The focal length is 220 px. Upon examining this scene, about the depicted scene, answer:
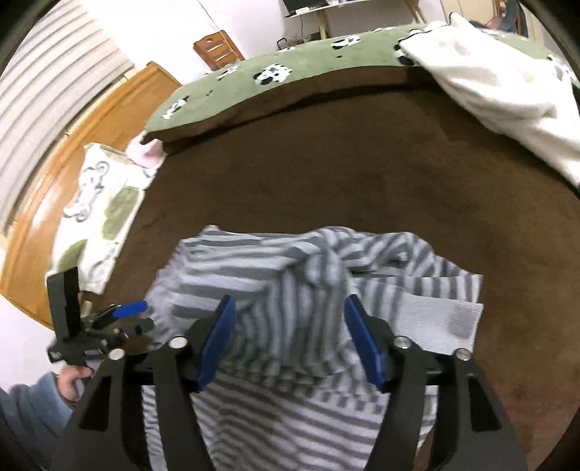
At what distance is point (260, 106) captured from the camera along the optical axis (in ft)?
1.766

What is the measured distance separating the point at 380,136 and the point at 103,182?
3.203ft

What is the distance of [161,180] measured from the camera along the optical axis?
70.6cm

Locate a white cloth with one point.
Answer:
(508, 94)

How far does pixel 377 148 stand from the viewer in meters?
0.330

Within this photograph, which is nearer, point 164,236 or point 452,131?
point 452,131

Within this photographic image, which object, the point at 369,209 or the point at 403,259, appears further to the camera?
the point at 369,209

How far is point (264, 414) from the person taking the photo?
18.7 centimetres

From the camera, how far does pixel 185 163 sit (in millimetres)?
666

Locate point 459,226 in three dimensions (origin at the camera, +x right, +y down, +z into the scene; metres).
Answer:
(0.206, -0.017, 0.211)

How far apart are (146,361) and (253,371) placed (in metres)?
0.188

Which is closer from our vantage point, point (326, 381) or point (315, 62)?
point (326, 381)

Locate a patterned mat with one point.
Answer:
(98, 202)

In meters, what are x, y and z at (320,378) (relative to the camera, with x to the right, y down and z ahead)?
(0.033, 0.139, 0.192)

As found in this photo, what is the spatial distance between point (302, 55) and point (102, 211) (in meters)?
0.891

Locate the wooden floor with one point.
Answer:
(90,119)

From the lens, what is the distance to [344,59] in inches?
15.23

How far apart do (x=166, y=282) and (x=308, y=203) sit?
300mm

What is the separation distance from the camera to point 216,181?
498 millimetres

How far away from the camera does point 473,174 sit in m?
0.226
